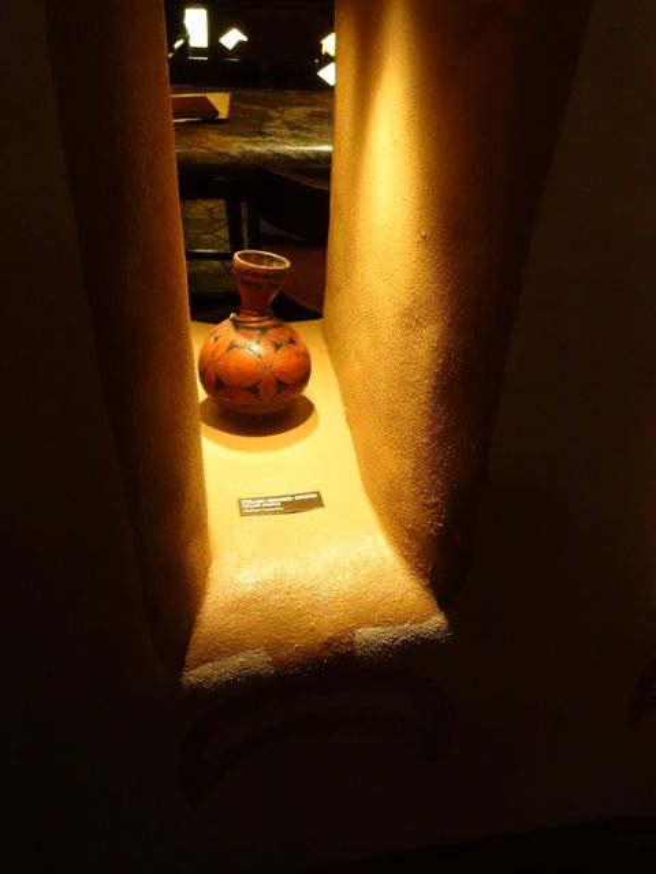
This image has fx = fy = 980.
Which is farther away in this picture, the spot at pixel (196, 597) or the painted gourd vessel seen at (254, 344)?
The painted gourd vessel seen at (254, 344)
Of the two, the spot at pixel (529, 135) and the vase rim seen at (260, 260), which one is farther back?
The vase rim seen at (260, 260)
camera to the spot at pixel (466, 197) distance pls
0.936 metres
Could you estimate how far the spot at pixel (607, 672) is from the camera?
1.152 metres
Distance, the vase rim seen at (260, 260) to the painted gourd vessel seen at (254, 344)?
0.120 metres
